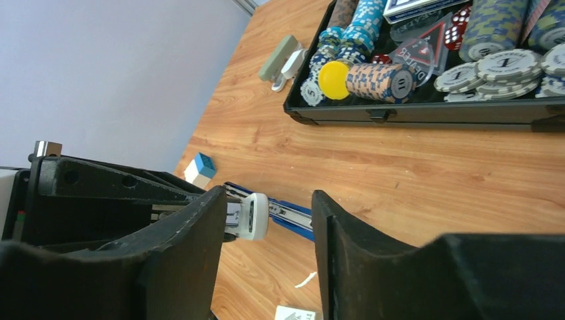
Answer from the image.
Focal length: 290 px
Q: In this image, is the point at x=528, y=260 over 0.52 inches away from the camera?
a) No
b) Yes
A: b
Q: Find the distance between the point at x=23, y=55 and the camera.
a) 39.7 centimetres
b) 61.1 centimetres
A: b
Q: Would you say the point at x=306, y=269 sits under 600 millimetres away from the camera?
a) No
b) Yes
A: b
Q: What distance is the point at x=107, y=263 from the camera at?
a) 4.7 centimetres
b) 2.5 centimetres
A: a
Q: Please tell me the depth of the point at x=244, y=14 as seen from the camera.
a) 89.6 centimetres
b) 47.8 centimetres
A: a
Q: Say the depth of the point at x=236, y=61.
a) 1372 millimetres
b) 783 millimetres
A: b
